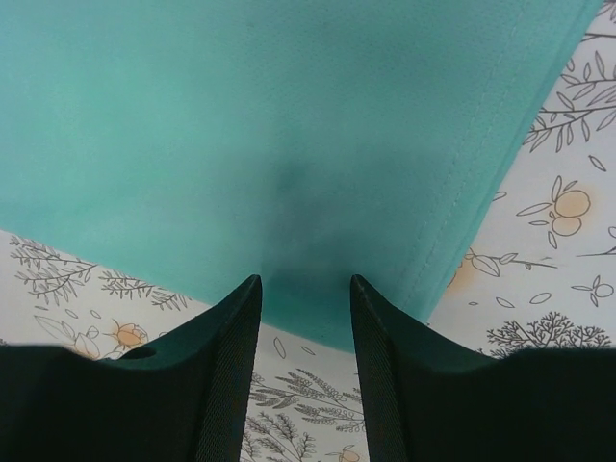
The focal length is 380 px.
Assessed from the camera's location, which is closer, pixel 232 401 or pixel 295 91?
pixel 232 401

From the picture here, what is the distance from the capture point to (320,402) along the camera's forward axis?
0.189m

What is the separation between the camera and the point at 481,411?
0.141 feet

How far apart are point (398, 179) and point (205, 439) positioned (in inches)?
3.81

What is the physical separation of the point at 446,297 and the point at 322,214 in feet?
0.191

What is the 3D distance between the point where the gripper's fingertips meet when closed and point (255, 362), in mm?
62

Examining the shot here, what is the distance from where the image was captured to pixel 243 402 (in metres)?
0.109

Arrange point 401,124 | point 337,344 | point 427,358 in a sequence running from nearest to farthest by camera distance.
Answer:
point 427,358, point 401,124, point 337,344

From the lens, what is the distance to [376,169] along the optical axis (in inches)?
5.12

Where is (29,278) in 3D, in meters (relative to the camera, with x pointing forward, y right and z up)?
(0.193, -0.144, -0.022)

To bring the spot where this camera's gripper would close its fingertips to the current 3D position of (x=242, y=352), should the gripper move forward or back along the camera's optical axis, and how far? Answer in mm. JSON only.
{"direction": "back", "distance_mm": 44}

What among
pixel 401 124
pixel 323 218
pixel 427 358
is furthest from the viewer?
pixel 323 218

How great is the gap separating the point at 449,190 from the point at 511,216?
0.075 ft

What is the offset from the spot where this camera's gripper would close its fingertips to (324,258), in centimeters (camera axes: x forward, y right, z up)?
(0.1, 0.8, 1.0)

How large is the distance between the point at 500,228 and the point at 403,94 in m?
0.057

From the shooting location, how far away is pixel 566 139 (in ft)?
0.373

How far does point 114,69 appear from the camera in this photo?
133 mm

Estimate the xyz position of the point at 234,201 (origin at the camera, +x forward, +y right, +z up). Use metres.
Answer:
(0.147, -0.029, 0.013)

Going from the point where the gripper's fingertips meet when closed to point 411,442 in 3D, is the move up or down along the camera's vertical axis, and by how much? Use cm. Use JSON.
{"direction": "down", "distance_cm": 1.7}

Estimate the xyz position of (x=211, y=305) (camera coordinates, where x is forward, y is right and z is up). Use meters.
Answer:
(0.175, -0.045, -0.033)

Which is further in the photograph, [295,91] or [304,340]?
[304,340]

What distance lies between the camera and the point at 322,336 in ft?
0.551

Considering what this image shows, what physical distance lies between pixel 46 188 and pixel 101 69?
0.063 meters

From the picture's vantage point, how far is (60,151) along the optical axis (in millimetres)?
153

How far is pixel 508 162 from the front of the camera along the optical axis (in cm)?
12.0

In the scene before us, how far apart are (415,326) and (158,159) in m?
0.112

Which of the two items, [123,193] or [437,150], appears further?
[123,193]
